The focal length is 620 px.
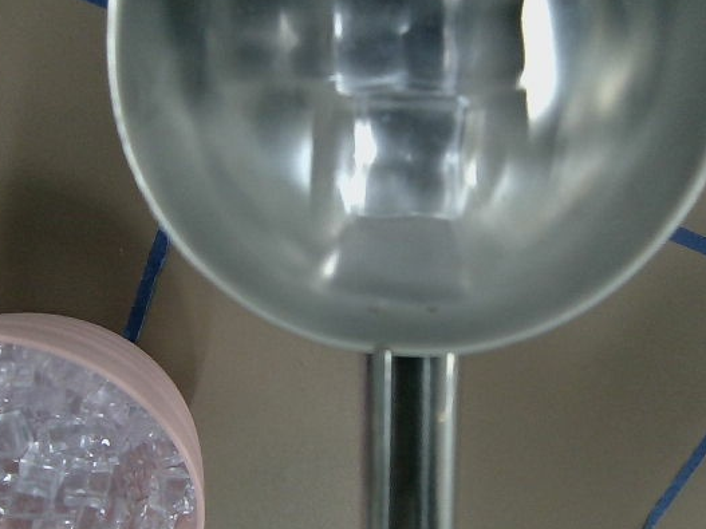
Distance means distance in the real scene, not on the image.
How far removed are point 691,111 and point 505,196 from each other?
4.1cm

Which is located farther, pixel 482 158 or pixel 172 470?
pixel 172 470

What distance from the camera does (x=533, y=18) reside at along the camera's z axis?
0.140 meters

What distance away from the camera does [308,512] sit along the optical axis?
44.3 centimetres

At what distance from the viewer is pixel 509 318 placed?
121 millimetres

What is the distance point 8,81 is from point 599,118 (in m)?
0.321

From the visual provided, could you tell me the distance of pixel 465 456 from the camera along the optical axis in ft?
1.422

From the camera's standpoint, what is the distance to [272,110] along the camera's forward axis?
13.8 centimetres

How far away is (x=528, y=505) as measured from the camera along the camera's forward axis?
17.73 inches

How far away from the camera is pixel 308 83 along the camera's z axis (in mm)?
141

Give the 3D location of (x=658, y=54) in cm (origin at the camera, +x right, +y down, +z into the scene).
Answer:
(6.4, -4.4, 13.2)

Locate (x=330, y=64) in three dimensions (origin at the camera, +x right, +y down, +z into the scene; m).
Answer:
(-0.005, -0.045, 0.142)

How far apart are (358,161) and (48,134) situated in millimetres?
273

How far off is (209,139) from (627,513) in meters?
0.452

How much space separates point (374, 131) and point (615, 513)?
0.425 m

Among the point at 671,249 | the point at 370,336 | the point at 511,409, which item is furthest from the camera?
the point at 511,409

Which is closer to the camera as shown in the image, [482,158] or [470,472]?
[482,158]

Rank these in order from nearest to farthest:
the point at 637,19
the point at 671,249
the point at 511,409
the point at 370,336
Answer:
the point at 370,336 < the point at 637,19 < the point at 671,249 < the point at 511,409

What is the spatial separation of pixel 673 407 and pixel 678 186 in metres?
0.356

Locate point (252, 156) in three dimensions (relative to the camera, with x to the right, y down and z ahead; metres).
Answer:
(-0.022, -0.024, 0.134)

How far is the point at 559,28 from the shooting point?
0.139 meters

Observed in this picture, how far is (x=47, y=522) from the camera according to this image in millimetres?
359

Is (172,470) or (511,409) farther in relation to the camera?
(511,409)
